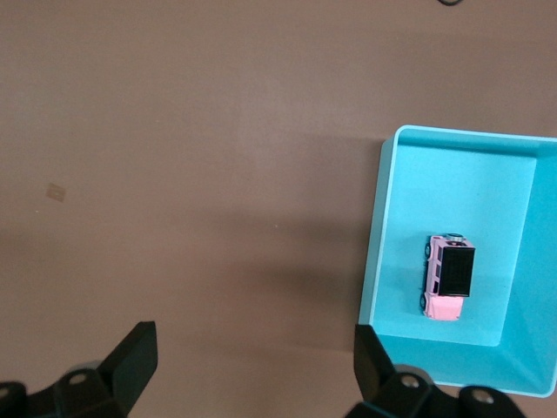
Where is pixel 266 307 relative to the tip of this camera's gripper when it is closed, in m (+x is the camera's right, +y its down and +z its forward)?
(-0.011, 0.094, 0.369)

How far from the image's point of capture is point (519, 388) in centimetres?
43.0

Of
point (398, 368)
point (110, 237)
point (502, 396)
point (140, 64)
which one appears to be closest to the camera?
point (502, 396)

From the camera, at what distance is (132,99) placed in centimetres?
50.1

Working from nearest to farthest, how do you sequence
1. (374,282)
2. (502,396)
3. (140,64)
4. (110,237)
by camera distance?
(502,396) → (374,282) → (140,64) → (110,237)

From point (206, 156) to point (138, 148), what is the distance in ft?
0.346

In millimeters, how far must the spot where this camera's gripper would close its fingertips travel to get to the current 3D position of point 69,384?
82

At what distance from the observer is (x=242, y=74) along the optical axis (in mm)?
487

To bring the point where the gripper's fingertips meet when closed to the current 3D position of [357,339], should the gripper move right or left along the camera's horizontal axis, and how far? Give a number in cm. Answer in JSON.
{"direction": "right", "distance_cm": 4.2}

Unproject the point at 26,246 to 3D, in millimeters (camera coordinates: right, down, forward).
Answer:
(-413, 58, 542)

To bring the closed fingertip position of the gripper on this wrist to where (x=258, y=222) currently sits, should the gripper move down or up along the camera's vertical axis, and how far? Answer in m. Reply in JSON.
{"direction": "up", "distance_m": 0.041}

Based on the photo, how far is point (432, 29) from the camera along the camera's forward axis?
465 mm

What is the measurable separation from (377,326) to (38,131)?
1.991 feet

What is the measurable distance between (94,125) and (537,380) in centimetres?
71.8

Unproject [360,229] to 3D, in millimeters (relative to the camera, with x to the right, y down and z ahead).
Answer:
(121, 29, 508)

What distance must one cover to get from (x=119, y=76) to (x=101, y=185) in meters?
0.168

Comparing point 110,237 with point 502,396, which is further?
point 110,237

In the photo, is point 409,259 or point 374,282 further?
point 409,259

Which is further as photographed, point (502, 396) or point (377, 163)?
point (377, 163)

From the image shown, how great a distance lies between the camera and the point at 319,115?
0.489 metres

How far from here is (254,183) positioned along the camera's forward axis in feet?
1.665

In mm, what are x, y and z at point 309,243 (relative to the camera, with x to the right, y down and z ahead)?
(44, 50, 515)

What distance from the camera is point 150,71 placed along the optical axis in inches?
19.45

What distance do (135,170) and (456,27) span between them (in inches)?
20.00

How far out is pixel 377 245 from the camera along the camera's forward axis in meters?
0.436

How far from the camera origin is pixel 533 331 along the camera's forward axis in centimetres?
46.0

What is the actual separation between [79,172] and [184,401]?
411mm
